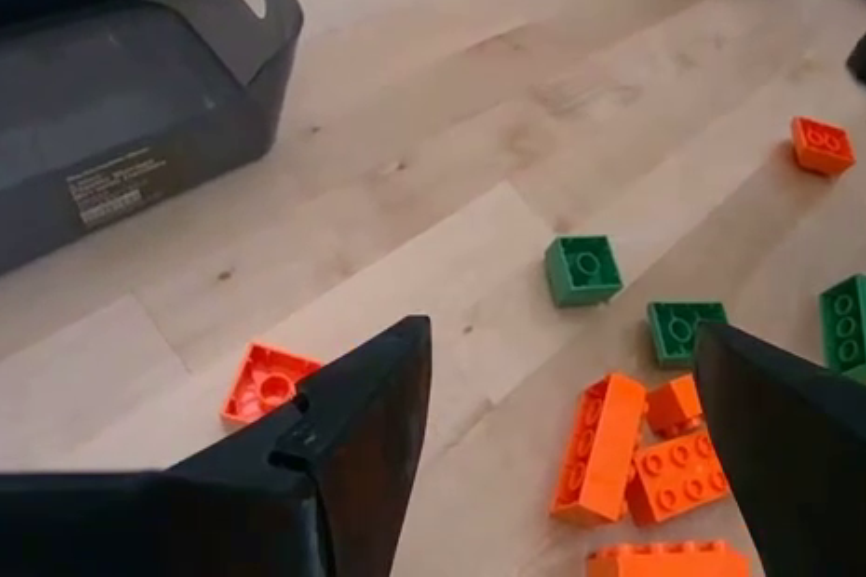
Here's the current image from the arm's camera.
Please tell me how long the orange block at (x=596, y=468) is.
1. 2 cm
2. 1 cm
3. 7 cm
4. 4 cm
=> 3
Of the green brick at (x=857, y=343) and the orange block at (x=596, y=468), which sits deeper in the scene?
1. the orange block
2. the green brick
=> 2
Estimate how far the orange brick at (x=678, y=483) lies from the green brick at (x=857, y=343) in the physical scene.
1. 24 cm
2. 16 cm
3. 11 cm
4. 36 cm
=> 2
